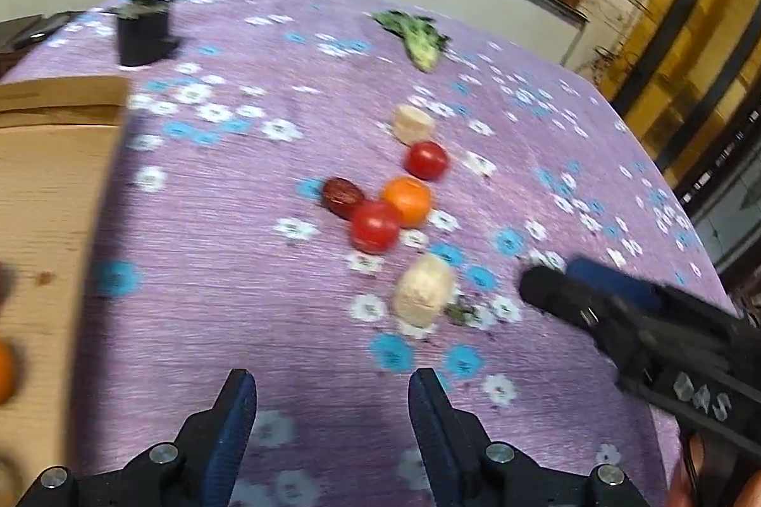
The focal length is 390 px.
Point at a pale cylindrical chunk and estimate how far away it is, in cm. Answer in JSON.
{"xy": [426, 286], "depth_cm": 19.0}
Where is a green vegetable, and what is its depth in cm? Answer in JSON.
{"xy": [422, 41], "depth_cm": 40.5}
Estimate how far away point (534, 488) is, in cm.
6.1
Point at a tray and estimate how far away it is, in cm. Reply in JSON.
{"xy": [4, 172], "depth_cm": 18.5}
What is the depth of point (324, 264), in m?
0.21
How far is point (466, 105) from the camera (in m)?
0.37
